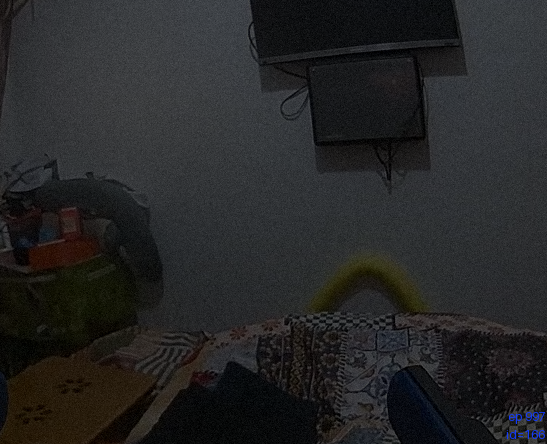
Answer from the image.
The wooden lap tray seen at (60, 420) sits seventy-six centimetres from the camera.
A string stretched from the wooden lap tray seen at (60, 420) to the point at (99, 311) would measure ninety-six centimetres.
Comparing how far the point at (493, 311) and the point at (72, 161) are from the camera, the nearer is the point at (493, 311).
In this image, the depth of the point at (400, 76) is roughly one hundred forty-five centimetres.
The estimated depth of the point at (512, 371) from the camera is seventy centimetres.
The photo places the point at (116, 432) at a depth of seventy-nine centimetres.
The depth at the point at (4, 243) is one hundred sixty-nine centimetres.
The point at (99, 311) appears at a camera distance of one hundred sixty-eight centimetres.
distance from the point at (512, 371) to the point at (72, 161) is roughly one hundred ninety-three centimetres
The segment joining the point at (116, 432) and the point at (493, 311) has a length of one hundred thirty-seven centimetres.
